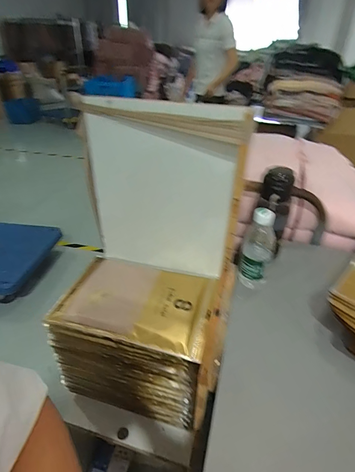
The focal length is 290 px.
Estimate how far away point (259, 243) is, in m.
0.573
